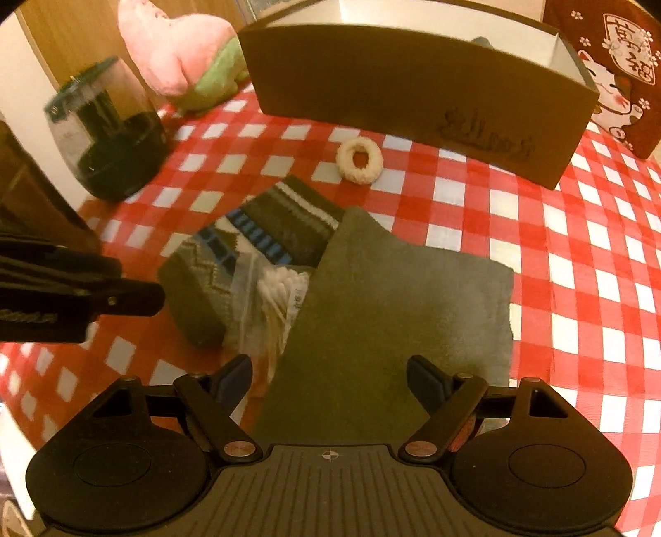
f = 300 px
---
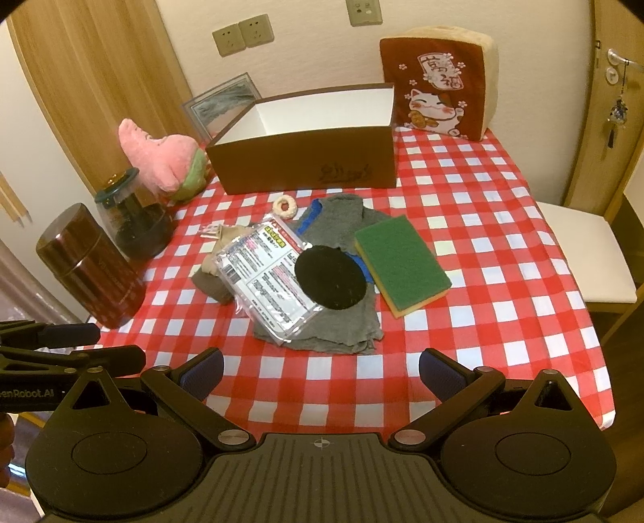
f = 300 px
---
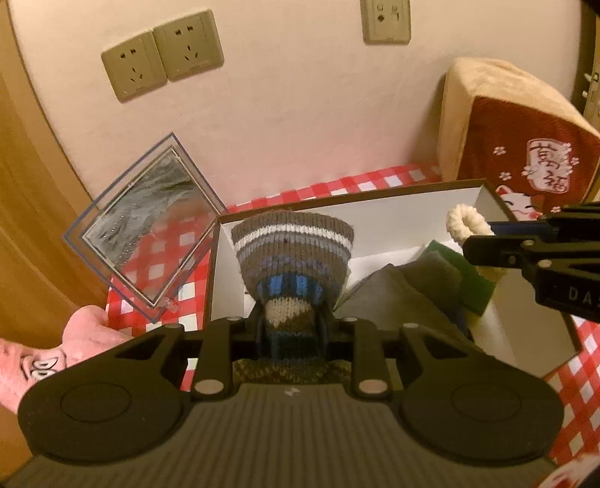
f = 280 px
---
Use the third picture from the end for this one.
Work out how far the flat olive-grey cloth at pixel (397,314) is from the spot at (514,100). 0.196 meters
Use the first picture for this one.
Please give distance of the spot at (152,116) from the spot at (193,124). 0.077 meters
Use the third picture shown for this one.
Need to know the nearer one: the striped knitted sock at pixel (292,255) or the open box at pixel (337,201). the striped knitted sock
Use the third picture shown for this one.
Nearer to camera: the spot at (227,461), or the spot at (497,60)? the spot at (227,461)
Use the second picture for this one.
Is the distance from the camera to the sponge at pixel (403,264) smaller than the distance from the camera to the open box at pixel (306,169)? yes
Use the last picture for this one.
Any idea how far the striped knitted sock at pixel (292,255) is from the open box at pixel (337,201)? 0.182 meters
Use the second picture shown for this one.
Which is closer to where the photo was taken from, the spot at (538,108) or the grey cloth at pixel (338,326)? the grey cloth at pixel (338,326)
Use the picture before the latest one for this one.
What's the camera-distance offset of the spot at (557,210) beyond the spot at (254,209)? 0.242 meters
